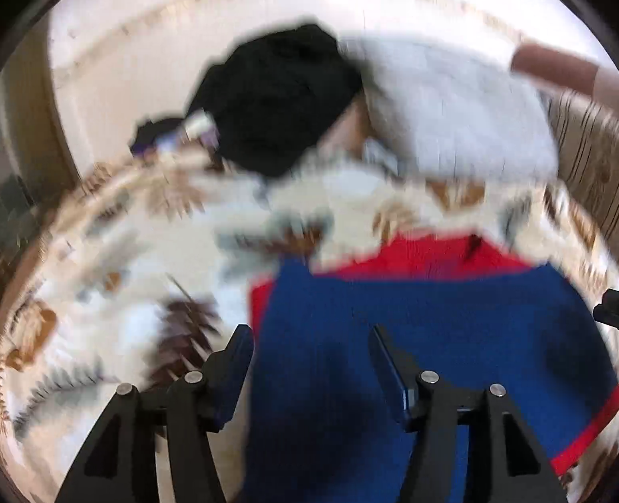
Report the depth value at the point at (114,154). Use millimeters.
Depth: 738mm.

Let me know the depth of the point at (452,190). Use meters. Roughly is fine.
0.35m, roughly.

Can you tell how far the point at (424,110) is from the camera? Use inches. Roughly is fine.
Its depth is about 13in.

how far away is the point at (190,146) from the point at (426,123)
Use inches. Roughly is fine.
It comes to 18in.

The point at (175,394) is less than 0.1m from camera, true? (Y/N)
Y

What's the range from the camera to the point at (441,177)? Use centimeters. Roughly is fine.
Around 35cm.

